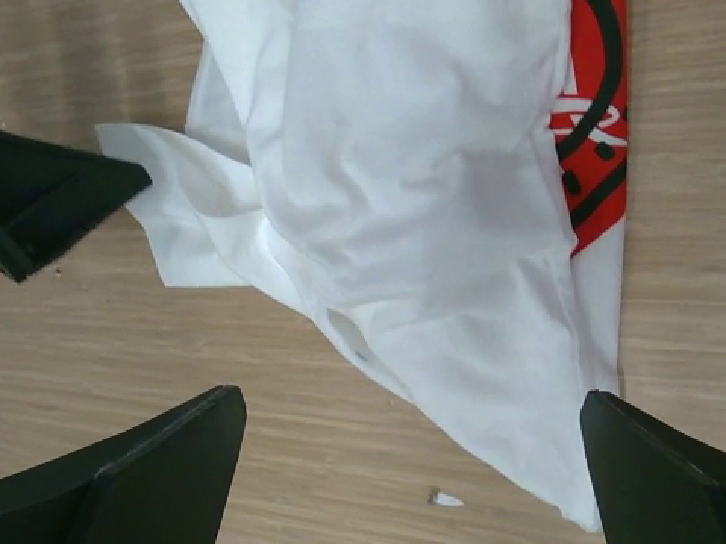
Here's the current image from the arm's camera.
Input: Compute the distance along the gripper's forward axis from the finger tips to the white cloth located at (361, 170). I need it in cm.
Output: Still 13.6cm.
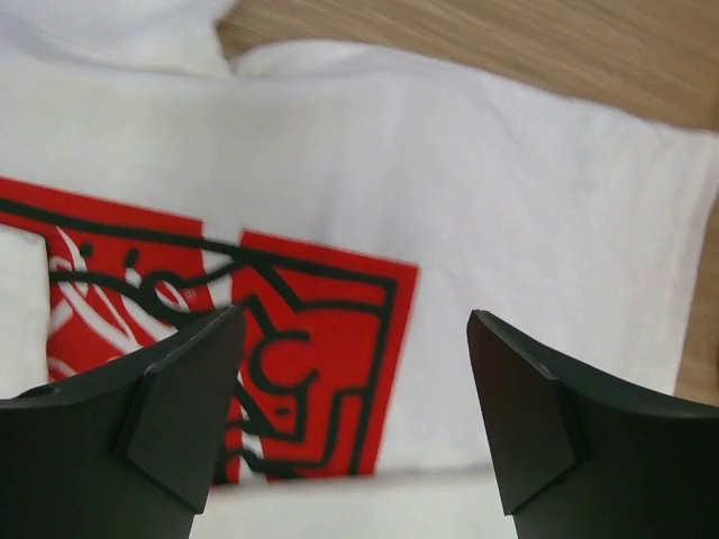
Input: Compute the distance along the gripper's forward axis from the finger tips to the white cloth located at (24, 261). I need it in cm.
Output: Still 4.2cm.
